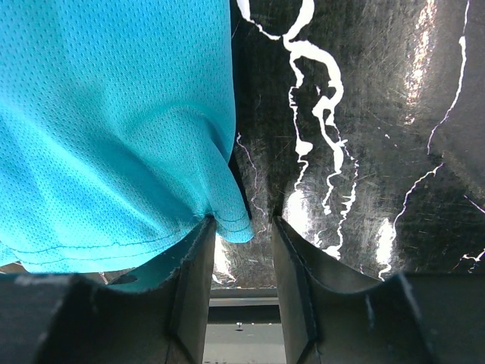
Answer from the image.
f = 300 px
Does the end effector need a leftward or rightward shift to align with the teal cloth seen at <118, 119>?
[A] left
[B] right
[A]
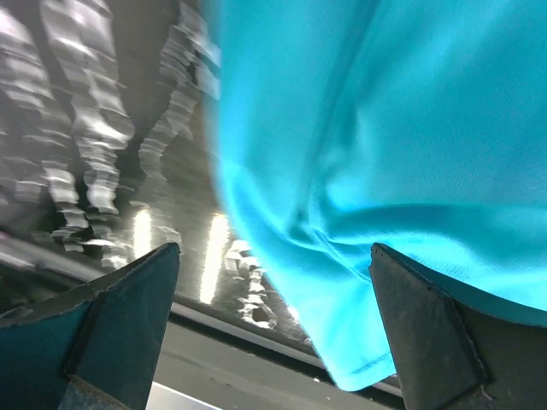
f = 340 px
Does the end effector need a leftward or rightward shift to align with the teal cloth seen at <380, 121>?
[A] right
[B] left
[A]
